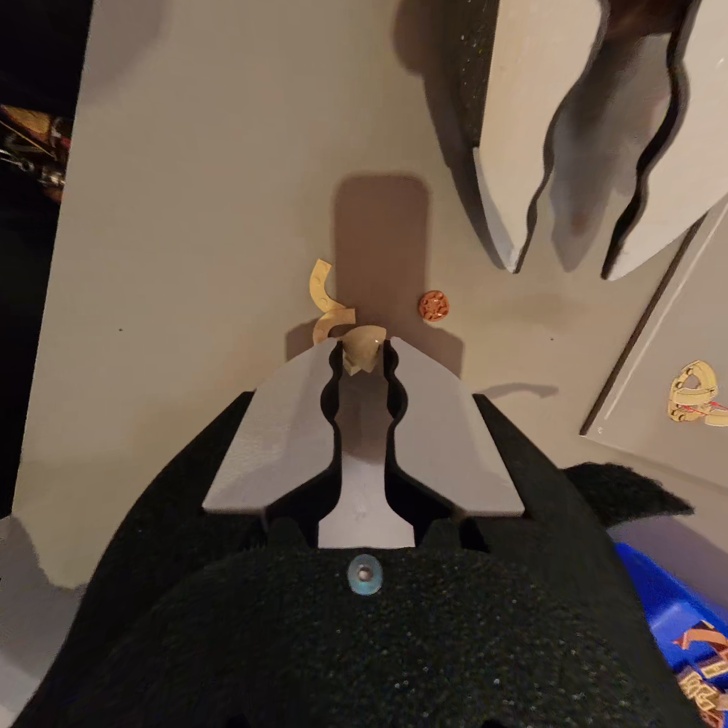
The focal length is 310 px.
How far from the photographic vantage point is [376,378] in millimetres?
174

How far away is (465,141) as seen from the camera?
0.482 ft

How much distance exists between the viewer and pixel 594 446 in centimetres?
17.2

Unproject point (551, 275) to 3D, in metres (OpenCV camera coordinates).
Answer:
(0.096, -0.045, 0.156)

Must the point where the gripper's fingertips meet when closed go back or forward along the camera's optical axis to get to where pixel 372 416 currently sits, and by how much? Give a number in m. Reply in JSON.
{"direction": "forward", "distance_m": 0.034}

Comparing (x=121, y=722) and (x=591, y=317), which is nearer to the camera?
(x=121, y=722)

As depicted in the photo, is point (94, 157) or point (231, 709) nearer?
point (231, 709)

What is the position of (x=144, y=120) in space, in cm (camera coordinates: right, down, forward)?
(-11.1, -12.3, 15.5)

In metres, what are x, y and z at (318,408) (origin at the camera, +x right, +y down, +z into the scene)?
(-0.013, 0.013, 0.088)

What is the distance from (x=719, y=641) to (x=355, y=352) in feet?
0.889

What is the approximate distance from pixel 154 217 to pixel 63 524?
0.214m

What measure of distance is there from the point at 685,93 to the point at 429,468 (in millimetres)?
119

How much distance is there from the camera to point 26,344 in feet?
0.594

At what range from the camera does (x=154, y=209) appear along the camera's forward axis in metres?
0.164

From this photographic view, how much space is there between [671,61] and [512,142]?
0.134 feet

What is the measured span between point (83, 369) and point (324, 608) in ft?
0.713

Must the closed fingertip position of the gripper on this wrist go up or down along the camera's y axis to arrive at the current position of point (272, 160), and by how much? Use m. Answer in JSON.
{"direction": "up", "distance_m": 0.094}

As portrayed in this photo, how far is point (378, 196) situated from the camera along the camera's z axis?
0.155m

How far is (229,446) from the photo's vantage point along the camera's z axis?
76 millimetres

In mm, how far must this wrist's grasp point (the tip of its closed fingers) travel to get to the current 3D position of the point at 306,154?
100

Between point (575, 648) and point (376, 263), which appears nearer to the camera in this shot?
point (575, 648)

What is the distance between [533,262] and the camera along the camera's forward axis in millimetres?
155

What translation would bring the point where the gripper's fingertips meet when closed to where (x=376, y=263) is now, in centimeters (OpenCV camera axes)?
(0.7, -4.3, 1.7)

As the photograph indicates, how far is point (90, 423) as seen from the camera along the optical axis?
192 millimetres

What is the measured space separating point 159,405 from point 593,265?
254 millimetres
